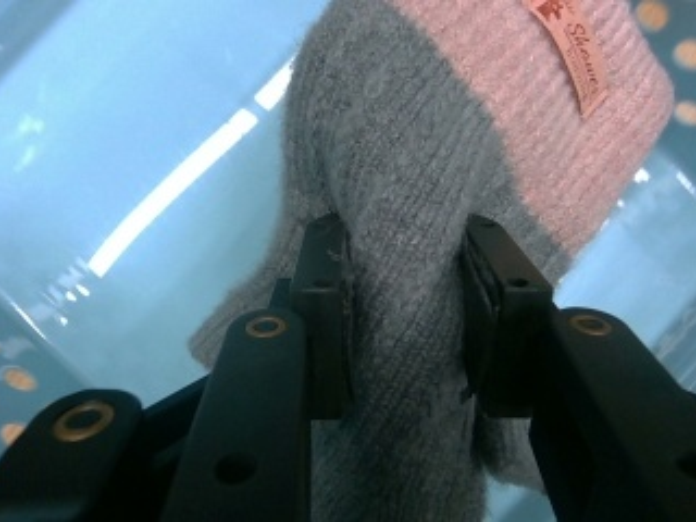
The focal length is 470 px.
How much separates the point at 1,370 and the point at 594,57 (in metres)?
0.183

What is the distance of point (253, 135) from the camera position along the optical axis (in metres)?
0.161

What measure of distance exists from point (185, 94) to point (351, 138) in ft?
0.297

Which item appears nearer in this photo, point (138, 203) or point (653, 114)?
point (653, 114)

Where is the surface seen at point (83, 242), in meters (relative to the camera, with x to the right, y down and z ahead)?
(-0.089, -0.006, 0.161)

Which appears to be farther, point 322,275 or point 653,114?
point 653,114

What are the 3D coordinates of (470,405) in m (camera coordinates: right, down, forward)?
(0.025, 0.029, 0.095)

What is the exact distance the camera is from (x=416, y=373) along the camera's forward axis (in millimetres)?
93

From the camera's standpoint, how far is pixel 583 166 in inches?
4.29

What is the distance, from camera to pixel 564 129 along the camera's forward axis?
0.347ft

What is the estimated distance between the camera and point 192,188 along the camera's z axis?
16.1cm

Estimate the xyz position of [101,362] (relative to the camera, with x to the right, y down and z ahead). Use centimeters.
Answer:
(-8.3, 3.4, 16.1)

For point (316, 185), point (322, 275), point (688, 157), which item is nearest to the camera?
point (322, 275)

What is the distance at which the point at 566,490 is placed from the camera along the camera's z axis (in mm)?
65

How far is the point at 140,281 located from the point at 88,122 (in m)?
0.056

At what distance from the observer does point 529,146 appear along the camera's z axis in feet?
0.339

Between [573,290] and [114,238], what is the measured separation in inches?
6.18

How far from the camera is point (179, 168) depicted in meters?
0.161

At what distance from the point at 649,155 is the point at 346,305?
0.137m

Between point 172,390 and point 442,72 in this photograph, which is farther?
point 172,390

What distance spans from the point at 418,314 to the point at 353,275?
1.5 cm

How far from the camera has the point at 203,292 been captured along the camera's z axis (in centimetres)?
16.2

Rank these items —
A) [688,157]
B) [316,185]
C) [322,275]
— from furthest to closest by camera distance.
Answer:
1. [688,157]
2. [316,185]
3. [322,275]
